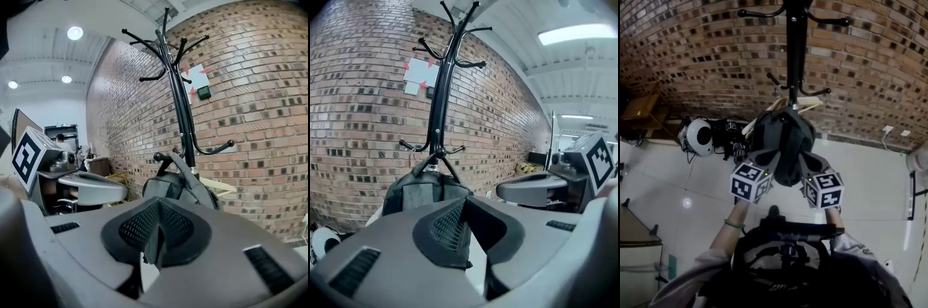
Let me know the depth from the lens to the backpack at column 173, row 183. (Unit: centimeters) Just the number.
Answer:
24.8
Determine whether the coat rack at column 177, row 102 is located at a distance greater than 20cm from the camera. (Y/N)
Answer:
Y.
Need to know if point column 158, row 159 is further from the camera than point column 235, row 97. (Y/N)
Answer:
N.
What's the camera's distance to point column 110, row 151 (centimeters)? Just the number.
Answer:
198.7
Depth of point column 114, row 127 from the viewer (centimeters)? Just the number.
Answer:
165.1
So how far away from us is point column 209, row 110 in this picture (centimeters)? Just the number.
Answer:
53.5
